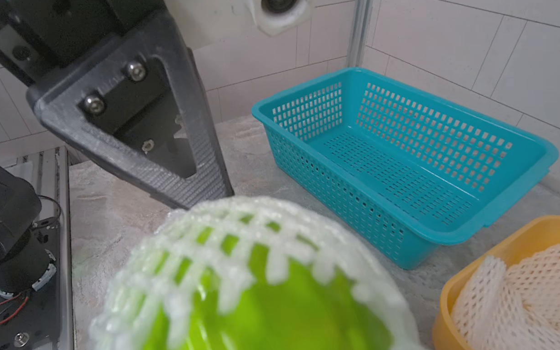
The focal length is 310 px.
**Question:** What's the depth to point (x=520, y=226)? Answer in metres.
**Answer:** The depth is 0.473 m.

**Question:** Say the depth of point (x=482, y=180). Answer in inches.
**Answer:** Roughly 19.4 in.

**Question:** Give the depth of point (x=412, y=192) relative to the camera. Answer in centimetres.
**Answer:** Approximately 51.9 cm.

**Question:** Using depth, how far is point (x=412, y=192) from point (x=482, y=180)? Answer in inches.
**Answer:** Approximately 3.8 in.

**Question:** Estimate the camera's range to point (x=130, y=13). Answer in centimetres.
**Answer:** Point (x=130, y=13) sits about 12.8 cm away.

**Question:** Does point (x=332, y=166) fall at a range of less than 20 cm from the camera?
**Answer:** No.

